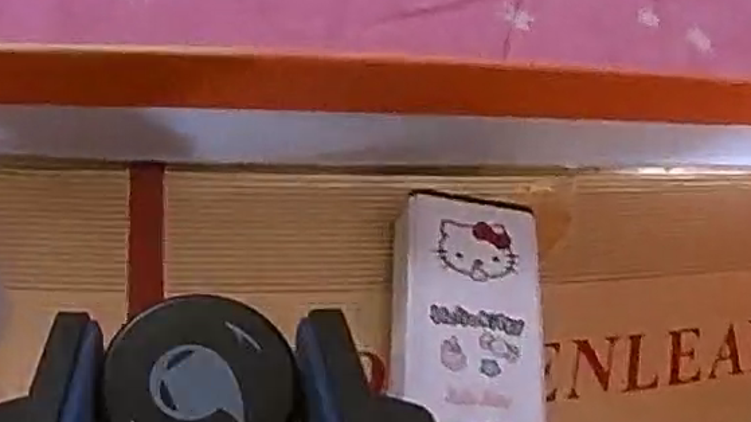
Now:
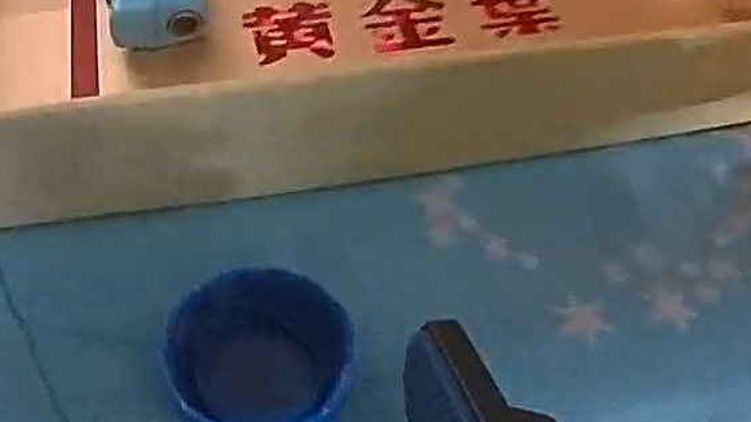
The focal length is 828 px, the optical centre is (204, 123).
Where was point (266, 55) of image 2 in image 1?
out of view
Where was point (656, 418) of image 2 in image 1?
out of view
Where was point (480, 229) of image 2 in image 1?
out of view
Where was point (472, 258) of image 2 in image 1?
out of view
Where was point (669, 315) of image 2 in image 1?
out of view
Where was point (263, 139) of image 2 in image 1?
out of view
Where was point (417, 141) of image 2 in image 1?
out of view
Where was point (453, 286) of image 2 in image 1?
out of view
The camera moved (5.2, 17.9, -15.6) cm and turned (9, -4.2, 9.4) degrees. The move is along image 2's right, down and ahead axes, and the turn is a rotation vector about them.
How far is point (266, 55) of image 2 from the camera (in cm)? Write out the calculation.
In image 1: out of view, so can't triangulate
Depth by eye ≈ 18.5 cm
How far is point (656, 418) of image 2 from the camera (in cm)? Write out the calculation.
In image 1: out of view, so can't triangulate
Depth by eye ≈ 12.1 cm
